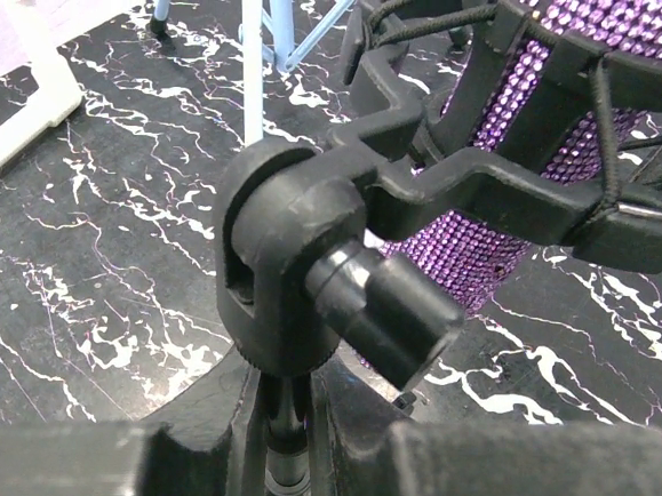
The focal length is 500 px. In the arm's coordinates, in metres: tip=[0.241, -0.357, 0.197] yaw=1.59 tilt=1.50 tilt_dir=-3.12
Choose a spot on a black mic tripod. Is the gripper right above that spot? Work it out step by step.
Black mic tripod: at (278, 431)
Where the gripper would land: (304, 482)
Gap right in the image ≈ -0.001 m
Gap up in the image ≈ -0.036 m, after correcting for the viewing angle (in raw pixels, the point is above the landing spot)
Image right, in the arm's axes = (cos(yaw), sin(yaw)) = (cos(1.59), sin(1.59)) = (-0.019, 1.000)
Image up, in the arm's axes = (-sin(yaw), cos(yaw)) = (-1.000, -0.019)
Move = gap right × image right + gap up × image up = -0.001 × (-0.019, 1.000) + (-0.036) × (-1.000, -0.019) = (0.036, 0.000) m
Target = tip + move = (0.241, -0.357) + (0.036, 0.000) = (0.277, -0.357) m
Distance to move = √(0.036² + 0.000²) = 0.036 m
Lined up (within 0.02 m)? 0.036 ≥ 0.02, so no
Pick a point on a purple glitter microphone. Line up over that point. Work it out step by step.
Purple glitter microphone: at (467, 256)
Where the gripper would land: (304, 482)
Gap right in the image ≈ 0.047 m
Gap up in the image ≈ 0.005 m
Image right, in the arm's axes = (cos(yaw), sin(yaw)) = (cos(1.59), sin(1.59)) = (-0.019, 1.000)
Image up, in the arm's axes = (-sin(yaw), cos(yaw)) = (-1.000, -0.019)
Move = gap right × image right + gap up × image up = 0.047 × (-0.019, 1.000) + 0.005 × (-1.000, -0.019) = (-0.006, 0.047) m
Target = tip + move = (0.241, -0.357) + (-0.006, 0.047) = (0.235, -0.310) m
Distance to move = √((-0.006)² + 0.047²) = 0.047 m
Lined up before the move (within 0.02 m)? 0.047 ≥ 0.02, so no
